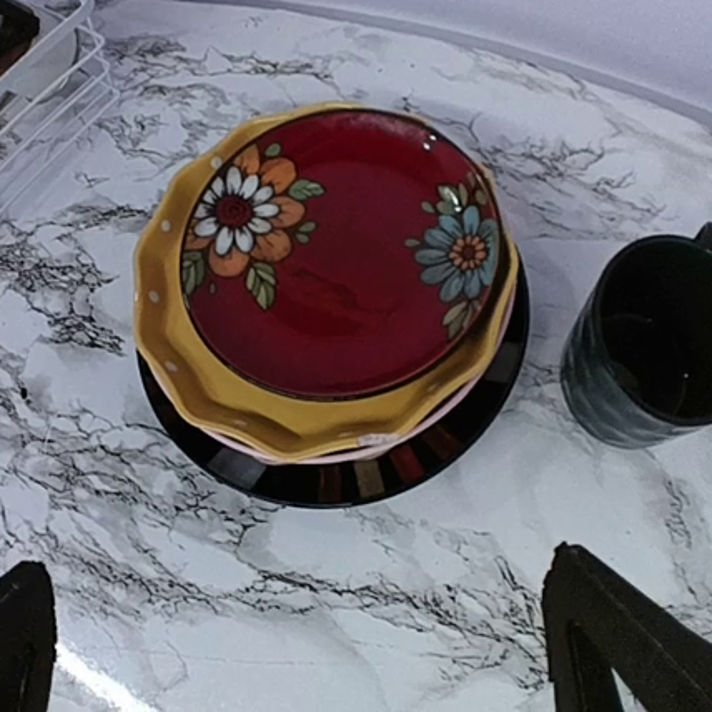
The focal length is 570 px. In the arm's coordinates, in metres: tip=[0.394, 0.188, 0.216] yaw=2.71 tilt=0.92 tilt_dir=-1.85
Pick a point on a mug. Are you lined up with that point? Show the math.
Mug: pixel (662, 358)
Where the gripper would land if lowered vertically: (371, 571)
Offset right in the picture: about 0.174 m
Offset up in the picture: about 0.098 m
Picture right, in the arm's axes = (cos(yaw), sin(yaw)) = (cos(2.71), sin(2.71)) = (-0.908, 0.418)
Picture up, in the arm's axes = (-sin(yaw), cos(yaw)) = (-0.418, -0.908)
Move = offset right * picture right + offset up * picture up = 0.174 * (-0.908, 0.418) + 0.098 * (-0.418, -0.908) = (-0.199, -0.016) m
Goal = tip + move = (0.394, 0.188) + (-0.199, -0.016) = (0.195, 0.172) m
Distance to move = sqrt((-0.199)^2 + (-0.016)^2) = 0.200 m
Lined up (within 0.02 m)? 0.200 >= 0.02, so no
